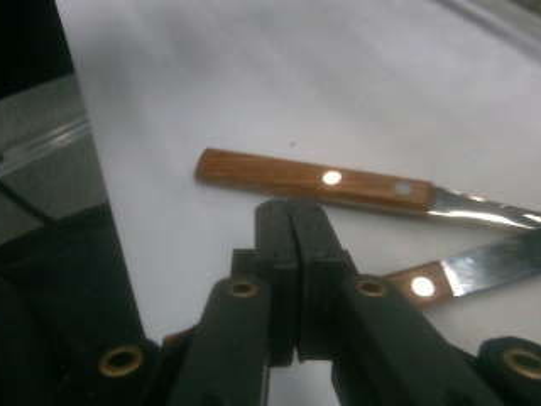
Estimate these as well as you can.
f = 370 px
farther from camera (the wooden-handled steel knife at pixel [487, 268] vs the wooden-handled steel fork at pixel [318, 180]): wooden-handled steel fork
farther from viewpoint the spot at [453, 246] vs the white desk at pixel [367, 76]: white desk at pixel [367, 76]
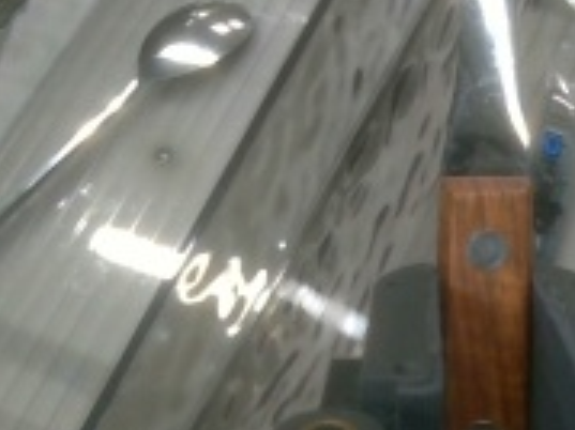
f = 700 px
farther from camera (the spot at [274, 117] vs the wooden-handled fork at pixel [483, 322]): spot at [274, 117]
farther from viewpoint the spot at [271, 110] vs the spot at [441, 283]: spot at [271, 110]
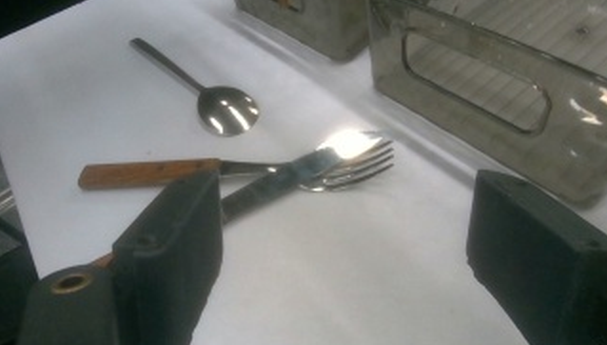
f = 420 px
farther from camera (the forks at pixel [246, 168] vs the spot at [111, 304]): forks at pixel [246, 168]
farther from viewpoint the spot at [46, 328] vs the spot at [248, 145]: spot at [248, 145]
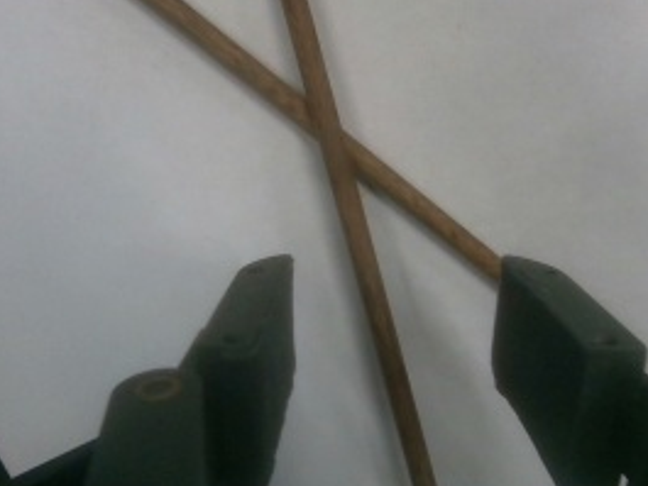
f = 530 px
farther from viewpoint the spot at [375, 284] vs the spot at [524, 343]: spot at [375, 284]
